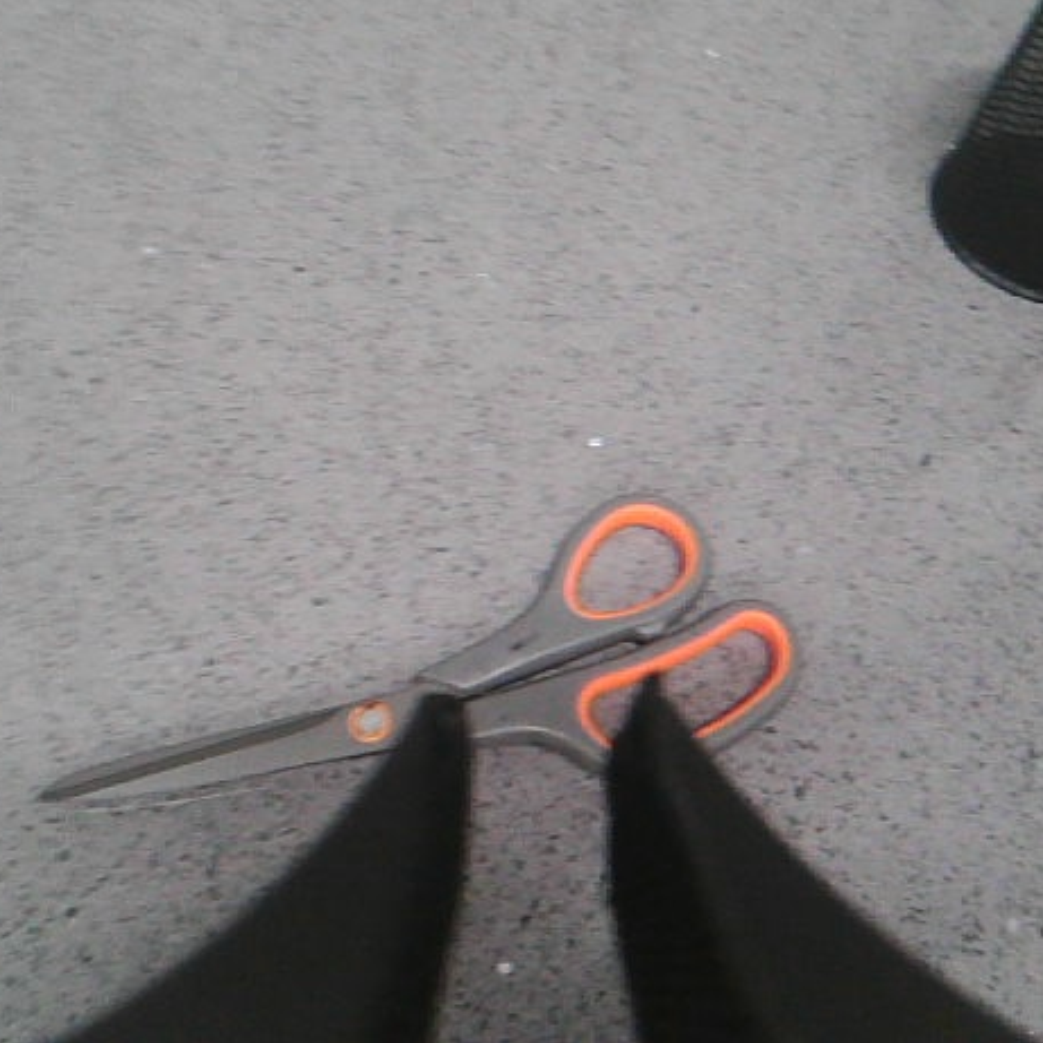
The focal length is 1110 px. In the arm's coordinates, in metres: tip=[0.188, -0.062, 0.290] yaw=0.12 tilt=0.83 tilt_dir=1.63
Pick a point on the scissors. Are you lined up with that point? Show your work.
Scissors: at (516, 682)
Going straight down, the gripper lands at: (463, 921)
Offset right in the picture ≈ 0.010 m
Offset up in the picture ≈ 0.060 m
Picture right, in the arm's axes = (cos(yaw), sin(yaw)) = (cos(0.12), sin(0.12)) = (0.993, 0.120)
Picture up, in the arm's axes = (-sin(yaw), cos(yaw)) = (-0.120, 0.993)
Move = offset right × picture right + offset up × picture up = 0.010 × (0.993, 0.120) + 0.060 × (-0.120, 0.993) = (0.003, 0.061) m
Goal = tip + move = (0.188, -0.062) + (0.003, 0.061) = (0.191, -0.001) m
Length of the move = √(0.003² + 0.061²) = 0.061 m
Lined up (within 0.02 m)? 0.061 ≥ 0.02, so no
